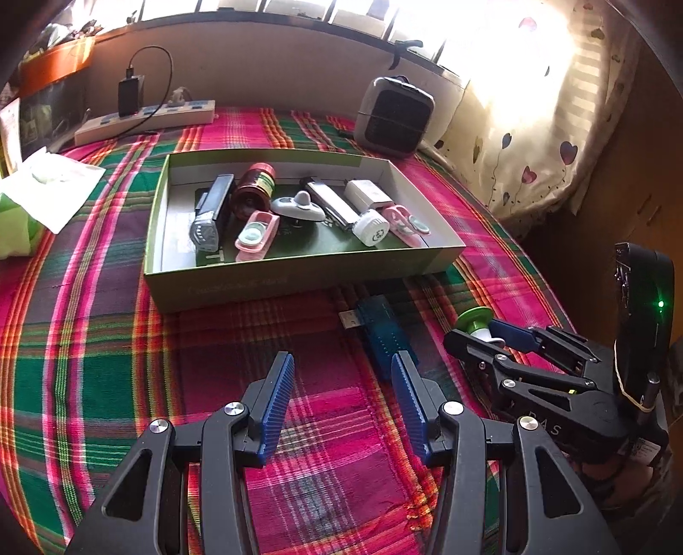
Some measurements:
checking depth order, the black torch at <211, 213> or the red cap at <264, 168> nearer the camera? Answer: black torch
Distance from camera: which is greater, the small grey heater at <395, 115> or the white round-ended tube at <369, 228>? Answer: small grey heater
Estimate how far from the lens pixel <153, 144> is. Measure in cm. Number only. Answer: 24.3
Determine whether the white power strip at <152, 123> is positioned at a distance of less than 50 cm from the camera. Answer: Yes
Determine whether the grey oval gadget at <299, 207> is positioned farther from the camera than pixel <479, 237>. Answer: No
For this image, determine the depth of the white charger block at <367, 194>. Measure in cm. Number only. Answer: 23.7
